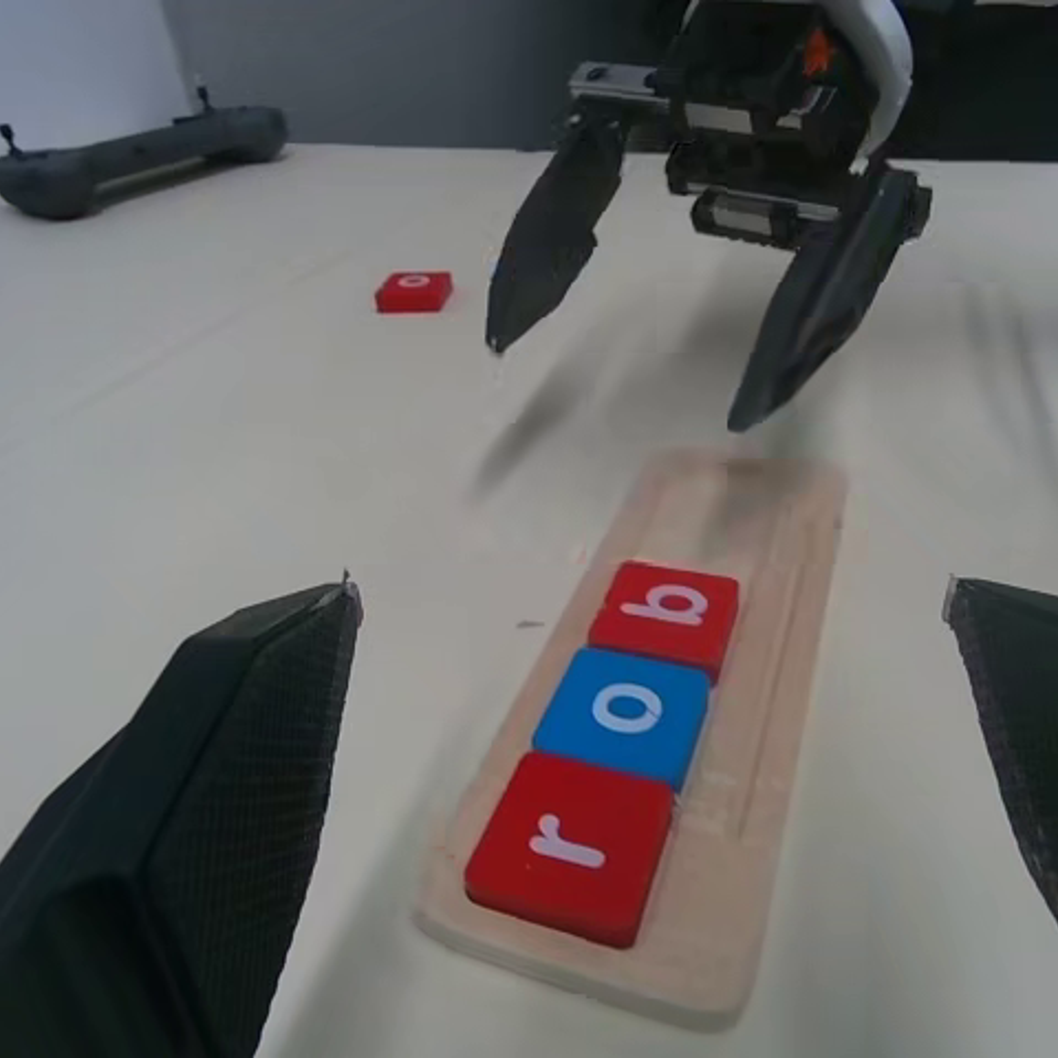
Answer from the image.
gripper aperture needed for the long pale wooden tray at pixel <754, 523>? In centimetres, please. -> 5.8 cm
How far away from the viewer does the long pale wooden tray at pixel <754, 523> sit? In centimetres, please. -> 23.3 cm
